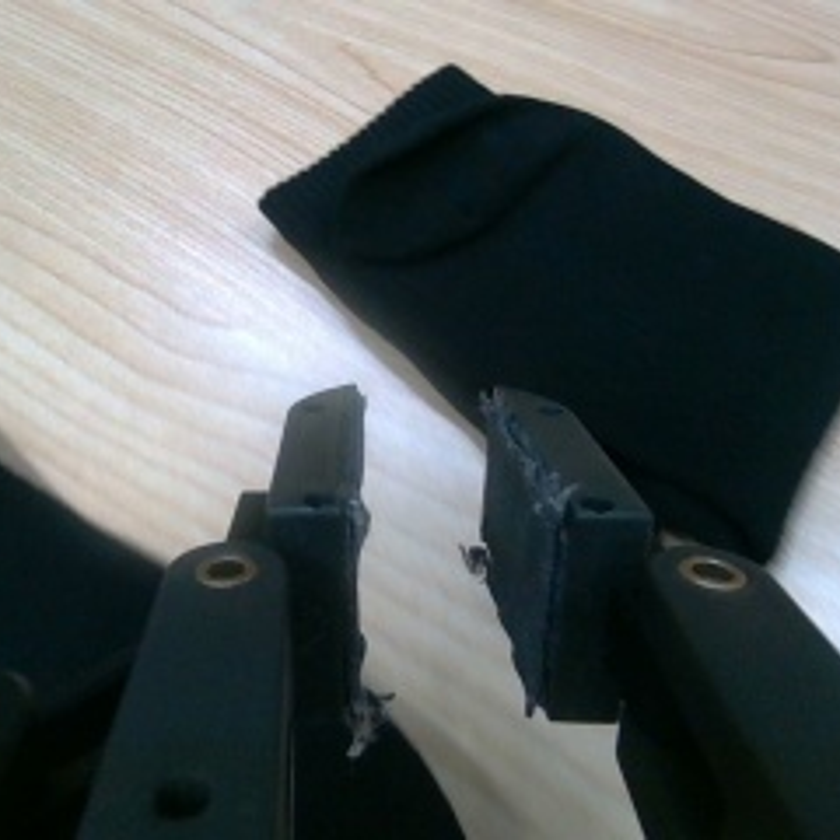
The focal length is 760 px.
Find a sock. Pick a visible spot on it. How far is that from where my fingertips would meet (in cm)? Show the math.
Where the fingertips would meet: pixel (409, 463), depth ≈ 11.2 cm
Sock: pixel (565, 278), depth ≈ 17.4 cm
Forward = object depth − fingertip depth = 17.4 − 11.2 = 6.2 cm
Right of the fingertips ≈ 4.1 cm
Down from the fingertips ≈ -3.9 cm
Straight-line distance = √(forward² + right² + down²) = √(6.2² + 4.1² + (-3.9)²) = 8.4 cm
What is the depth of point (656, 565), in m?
0.07
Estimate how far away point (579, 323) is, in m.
0.17
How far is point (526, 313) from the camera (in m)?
0.17
